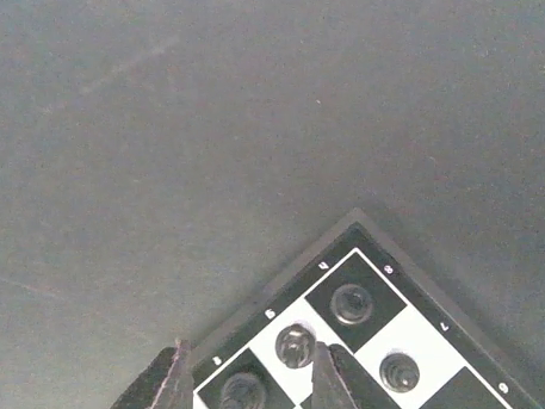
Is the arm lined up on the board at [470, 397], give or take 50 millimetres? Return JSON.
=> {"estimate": false}
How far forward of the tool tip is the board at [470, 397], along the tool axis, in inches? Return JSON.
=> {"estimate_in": 2.5}
